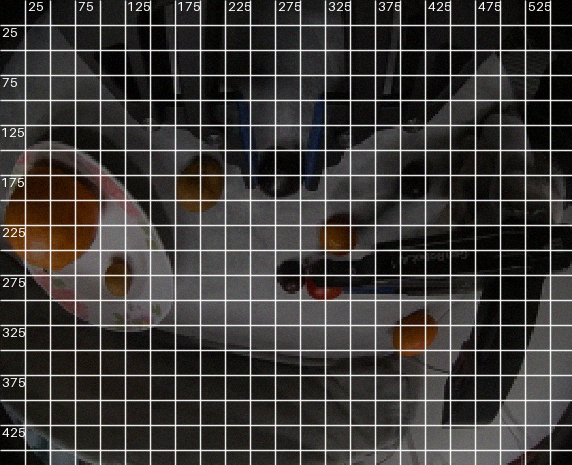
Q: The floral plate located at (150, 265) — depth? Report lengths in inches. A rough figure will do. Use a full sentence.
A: From the lens, the floral plate located at (150, 265) is about 5 inches away.
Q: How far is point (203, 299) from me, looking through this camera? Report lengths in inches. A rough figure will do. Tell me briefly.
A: Measured from the camera, point (203, 299) is 7 inches away.
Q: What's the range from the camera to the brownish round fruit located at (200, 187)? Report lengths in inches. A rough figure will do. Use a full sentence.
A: The camera sees the brownish round fruit located at (200, 187) at a depth of 4 inches.
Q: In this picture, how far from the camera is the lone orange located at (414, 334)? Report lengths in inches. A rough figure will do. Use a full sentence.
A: The estimated depth of the lone orange located at (414, 334) from the camera is 10 inches.
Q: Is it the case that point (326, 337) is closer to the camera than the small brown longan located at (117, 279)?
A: no
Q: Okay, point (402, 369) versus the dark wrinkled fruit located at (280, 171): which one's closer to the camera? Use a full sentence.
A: Comparing how far point (402, 369) and the dark wrinkled fruit located at (280, 171) are from the camera, the nearer is the dark wrinkled fruit located at (280, 171).
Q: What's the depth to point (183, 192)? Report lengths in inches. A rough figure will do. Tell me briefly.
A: The range from the camera to point (183, 192) is 4 inches.
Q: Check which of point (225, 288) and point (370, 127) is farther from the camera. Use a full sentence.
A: Depth comparison of point (225, 288) and point (370, 127): the farther is point (225, 288).
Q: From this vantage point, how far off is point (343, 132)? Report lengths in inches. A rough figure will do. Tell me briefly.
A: The photo places point (343, 132) at a depth of 3 inches.
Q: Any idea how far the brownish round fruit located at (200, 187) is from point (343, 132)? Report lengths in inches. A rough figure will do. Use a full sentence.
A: The real-world distance between the brownish round fruit located at (200, 187) and point (343, 132) is approximately 3 inches.
